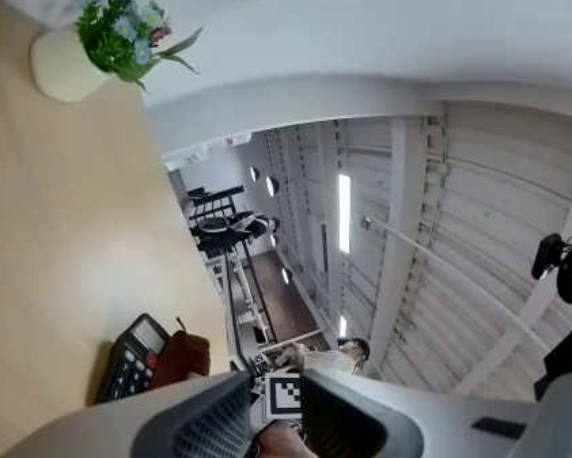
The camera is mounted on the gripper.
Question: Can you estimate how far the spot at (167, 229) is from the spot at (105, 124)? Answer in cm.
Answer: 33.1

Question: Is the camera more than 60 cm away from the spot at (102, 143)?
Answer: no

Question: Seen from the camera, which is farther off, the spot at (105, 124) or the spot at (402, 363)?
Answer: spot at (402, 363)

